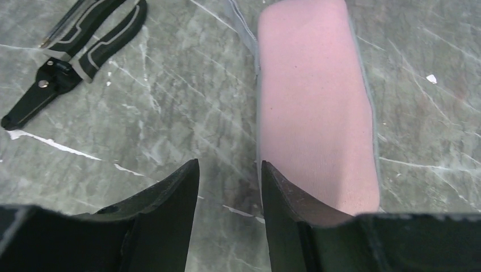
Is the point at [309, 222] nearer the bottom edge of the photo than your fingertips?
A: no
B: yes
B: yes
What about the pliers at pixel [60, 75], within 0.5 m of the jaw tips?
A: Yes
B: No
A: Yes
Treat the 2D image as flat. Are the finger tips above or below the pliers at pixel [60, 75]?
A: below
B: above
A: below
